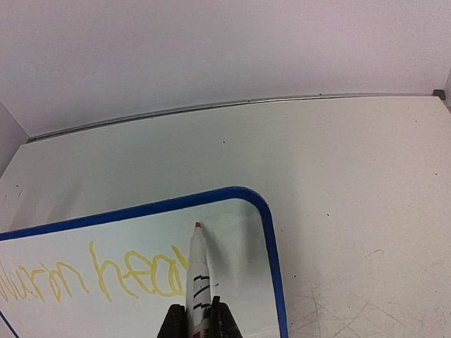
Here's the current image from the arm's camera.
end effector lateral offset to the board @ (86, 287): 9 cm to the left.
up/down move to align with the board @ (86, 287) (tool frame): 7 cm down.
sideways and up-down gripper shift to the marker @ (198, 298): 0 cm to the left, 1 cm up.
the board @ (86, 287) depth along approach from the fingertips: 7 cm.
